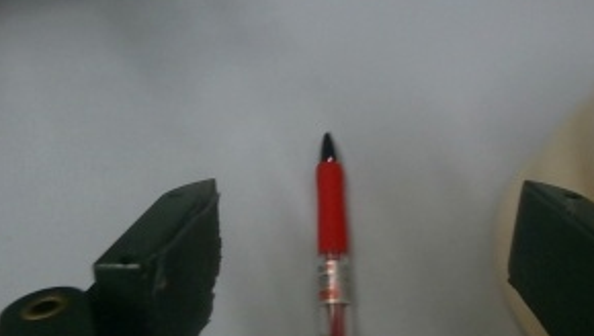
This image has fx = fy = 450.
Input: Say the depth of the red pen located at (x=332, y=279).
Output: about 6.5 inches
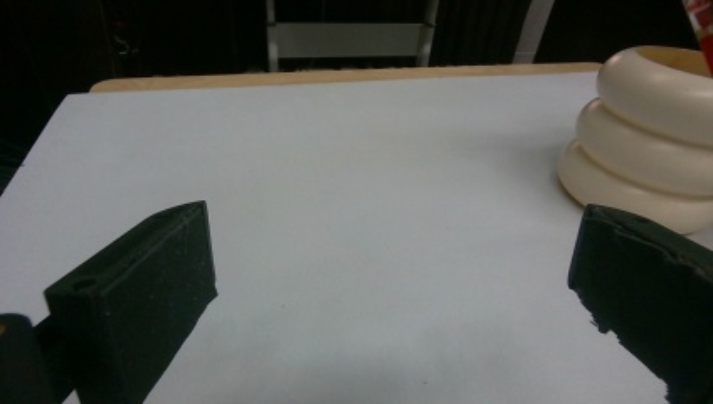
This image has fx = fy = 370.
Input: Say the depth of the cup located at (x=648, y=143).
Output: about 8.5 inches
